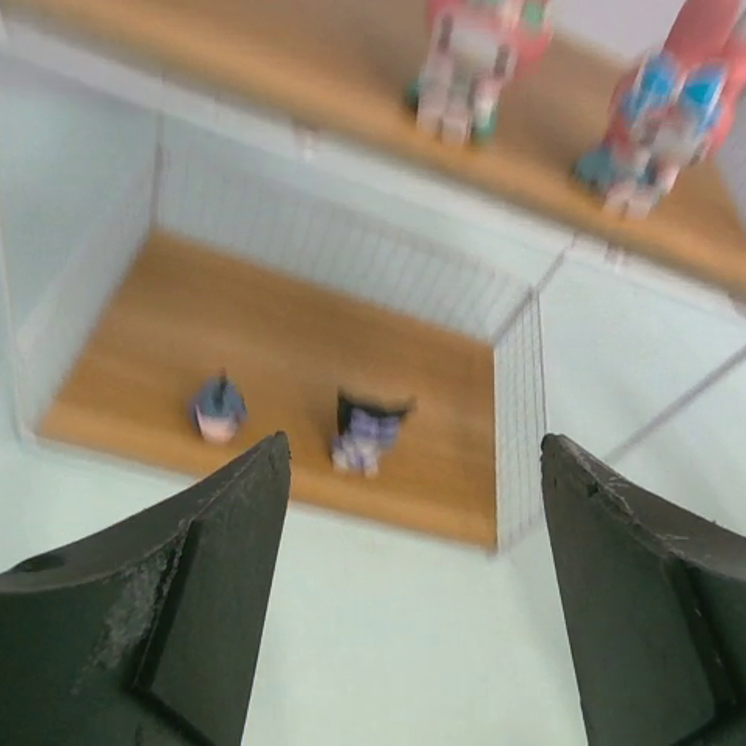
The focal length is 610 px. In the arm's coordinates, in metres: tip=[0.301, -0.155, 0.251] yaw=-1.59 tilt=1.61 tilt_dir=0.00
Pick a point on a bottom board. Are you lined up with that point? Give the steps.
Bottom board: pixel (195, 311)
Going straight down, the gripper lands at: (250, 695)
Offset right in the image ≈ -0.086 m
Offset up in the image ≈ 0.230 m
Image right, in the arm's axes = (cos(yaw), sin(yaw)) = (cos(-1.59), sin(-1.59)) = (-0.019, -1.000)
Image up, in the arm's axes = (-sin(yaw), cos(yaw)) = (1.000, -0.019)
Move = offset right × image right + offset up × image up = -0.086 × (-0.019, -1.000) + 0.230 × (1.000, -0.019) = (0.232, 0.082) m
New position = tip + move = (0.301, -0.155) + (0.232, 0.082) = (0.533, -0.073) m
Length of the move = √(0.232² + 0.082²) = 0.246 m
Lined up (within 0.02 m)? 0.246 ≥ 0.02, so no
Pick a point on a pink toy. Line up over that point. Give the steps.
Pink toy: pixel (675, 100)
Going straight down, the gripper lands at: (250, 695)
Offset right in the image ≈ 0.065 m
Offset up in the image ≈ 0.112 m
Image right, in the arm's axes = (cos(yaw), sin(yaw)) = (cos(-1.59), sin(-1.59)) = (-0.019, -1.000)
Image up, in the arm's axes = (-sin(yaw), cos(yaw)) = (1.000, -0.019)
Move = offset right × image right + offset up × image up = 0.065 × (-0.019, -1.000) + 0.112 × (1.000, -0.019) = (0.111, -0.067) m
New position = tip + move = (0.301, -0.155) + (0.111, -0.067) = (0.412, -0.222) m
Length of the move = √(0.111² + (-0.067)²) = 0.130 m
Lined up before moving (within 0.02 m)? 0.130 ≥ 0.02, so no
